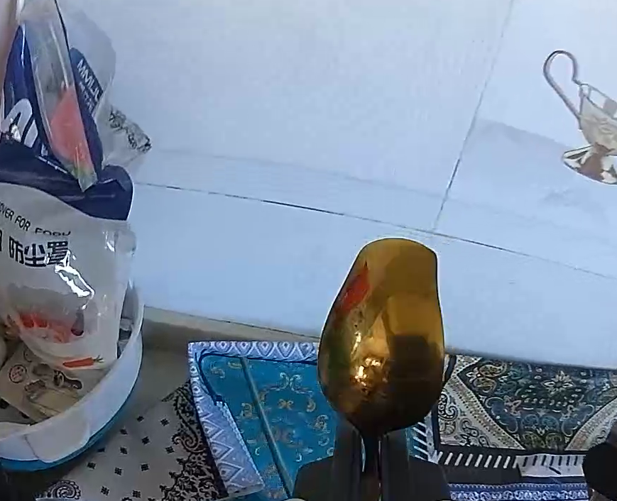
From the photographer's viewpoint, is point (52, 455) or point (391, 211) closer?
point (52, 455)

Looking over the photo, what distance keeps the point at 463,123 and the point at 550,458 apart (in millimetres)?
322

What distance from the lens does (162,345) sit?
0.393 meters

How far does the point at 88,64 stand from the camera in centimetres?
24.2

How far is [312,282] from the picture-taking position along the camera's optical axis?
354 mm

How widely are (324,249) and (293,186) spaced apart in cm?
5.7

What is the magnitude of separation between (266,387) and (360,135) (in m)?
0.239

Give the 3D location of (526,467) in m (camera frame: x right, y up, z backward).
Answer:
(0.201, -0.200, -0.333)

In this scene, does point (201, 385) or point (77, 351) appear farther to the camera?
point (201, 385)

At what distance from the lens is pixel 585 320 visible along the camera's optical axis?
339 millimetres

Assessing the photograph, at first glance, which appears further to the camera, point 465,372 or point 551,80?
point 465,372

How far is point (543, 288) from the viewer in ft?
1.075

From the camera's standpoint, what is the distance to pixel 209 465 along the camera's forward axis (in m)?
0.313

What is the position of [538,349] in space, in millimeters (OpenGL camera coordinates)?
(218, -91, -367)

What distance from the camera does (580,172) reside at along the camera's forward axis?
10.51 inches

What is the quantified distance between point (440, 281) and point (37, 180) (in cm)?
29.5

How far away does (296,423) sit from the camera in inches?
14.19

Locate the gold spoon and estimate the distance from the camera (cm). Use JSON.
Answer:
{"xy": [382, 342], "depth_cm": 9.8}
